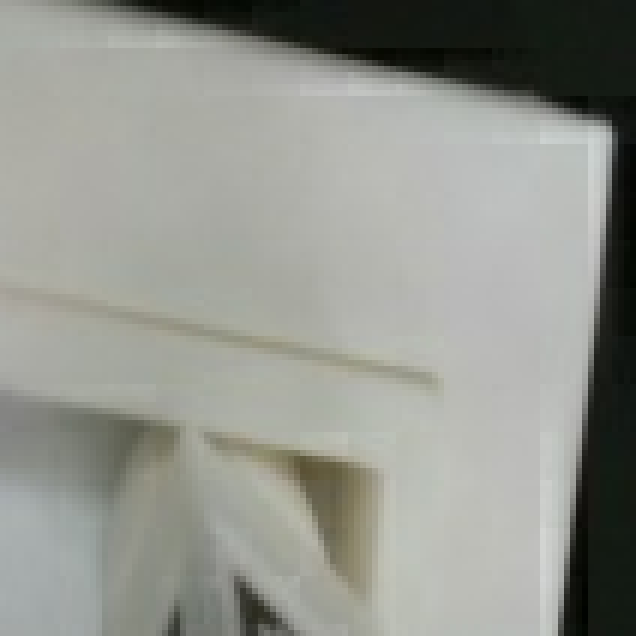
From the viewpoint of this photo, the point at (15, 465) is 14.4 centimetres away.
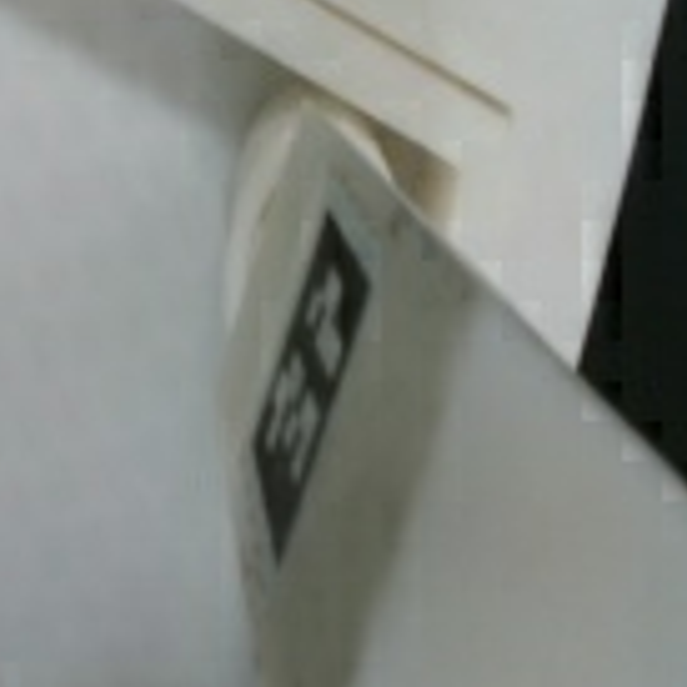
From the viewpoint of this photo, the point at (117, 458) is 17.2 centimetres away.
